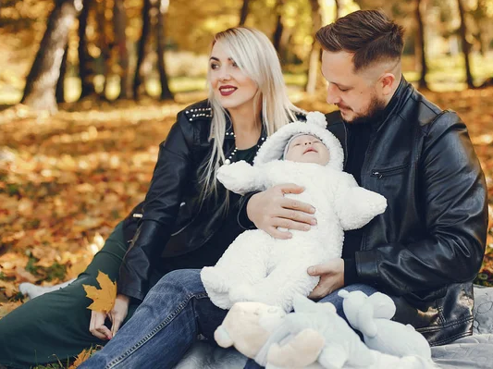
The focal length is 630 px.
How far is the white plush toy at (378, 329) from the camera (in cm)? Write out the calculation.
Endpoints: (338, 291), (431, 359)
Physical span ≈ 42.8 cm
Apparent span = √((431 - 338)² + (359 - 291)²) = 115 px
Depth = focal length · physical span / apparent span = 630 · 42.8 / 115 = 234.5 cm
